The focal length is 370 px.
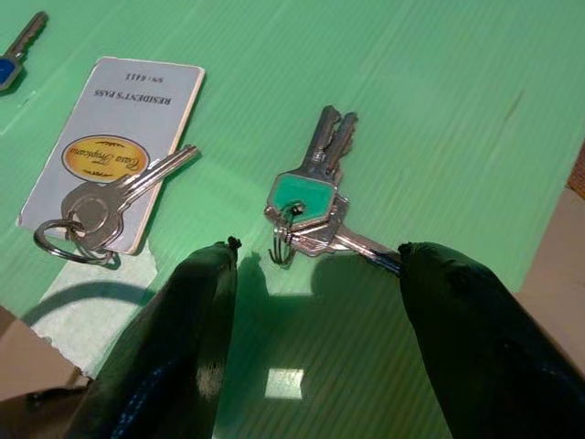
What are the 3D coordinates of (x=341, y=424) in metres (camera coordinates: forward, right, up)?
(0.106, 0.014, -0.060)

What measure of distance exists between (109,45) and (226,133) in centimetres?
7.5

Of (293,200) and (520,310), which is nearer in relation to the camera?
(520,310)

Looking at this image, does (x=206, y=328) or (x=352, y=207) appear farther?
(x=352, y=207)

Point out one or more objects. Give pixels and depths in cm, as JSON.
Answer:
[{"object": "pass card", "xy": [109, 138], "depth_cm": 14.3}]

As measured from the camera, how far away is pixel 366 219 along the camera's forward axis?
124 mm

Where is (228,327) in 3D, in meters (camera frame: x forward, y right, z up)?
(0.098, -0.017, -0.029)

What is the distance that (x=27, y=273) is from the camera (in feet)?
0.437

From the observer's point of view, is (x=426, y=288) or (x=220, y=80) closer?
(x=426, y=288)

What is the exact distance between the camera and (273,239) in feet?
0.410

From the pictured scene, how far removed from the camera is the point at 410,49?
144 millimetres

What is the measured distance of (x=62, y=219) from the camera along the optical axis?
0.130 m

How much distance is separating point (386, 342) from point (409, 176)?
0.055 meters

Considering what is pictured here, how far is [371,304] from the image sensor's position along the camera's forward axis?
0.376 feet

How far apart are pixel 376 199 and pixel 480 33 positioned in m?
0.081

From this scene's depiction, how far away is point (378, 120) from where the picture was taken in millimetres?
136

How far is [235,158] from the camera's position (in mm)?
138
